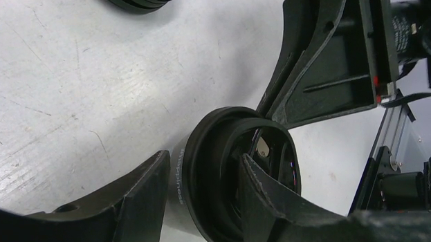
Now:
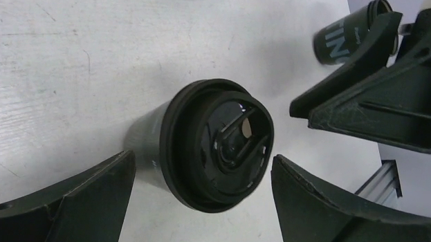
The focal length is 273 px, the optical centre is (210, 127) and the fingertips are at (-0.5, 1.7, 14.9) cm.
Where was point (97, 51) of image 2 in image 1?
[102, 125]
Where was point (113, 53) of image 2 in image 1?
[118, 119]
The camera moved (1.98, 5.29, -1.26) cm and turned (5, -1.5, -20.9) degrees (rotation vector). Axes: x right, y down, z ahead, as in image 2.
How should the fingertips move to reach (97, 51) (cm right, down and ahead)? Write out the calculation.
Same point in image 1: (102, 125)
Lens distortion: small
Corrected for the turn = (102, 125) rotated by (-5, 1.5, 20.9) degrees = (114, 112)
Disparity in y = 112 − 51 = 61 px
Pixels from centre = 112 − 127 = -15 px
Depth = (focal length × move down − pixels from centre × move ahead) ÷ disparity = (273 × 5.29 − (-15) × (-1.26)) ÷ 61 = (1444.17 − 18.9) ÷ 61 = 1425.27 ÷ 61 = 23.4 cm
Right of the camera ≈ -9.8 cm
Down from the camera ≈ -6.6 cm
Offset = (right, down, depth) − fingertips = (-9.8, -6.6, 23.4) − (-0.5, 1.7, 14.9) = (-9.3, -8.3, 8.5) cm
Between the fingers? no
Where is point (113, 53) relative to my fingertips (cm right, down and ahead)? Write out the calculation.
Same point in image 1: (118, 119)
Lens distortion: small
Corrected for the turn = (118, 119) rotated by (-5, 1.5, 20.9) degrees = (131, 112)
Disparity in y = 112 − 53 = 59 px
Pixels from centre = 112 − 127 = -15 px
Depth = (focal length × move down − pixels from centre × move ahead) ÷ disparity = (273 × 5.29 − (-15) × (-1.26)) ÷ 59 = (1444.17 − 18.9) ÷ 59 = 1425.27 ÷ 59 = 24.2 cm
Right of the camera ≈ -8.7 cm
Down from the camera ≈ -6.6 cm
Offset = (right, down, depth) − fingertips = (-8.7, -6.6, 24.2) − (-0.5, 1.7, 14.9) = (-8.2, -8.3, 9.3) cm
Between the fingers? no
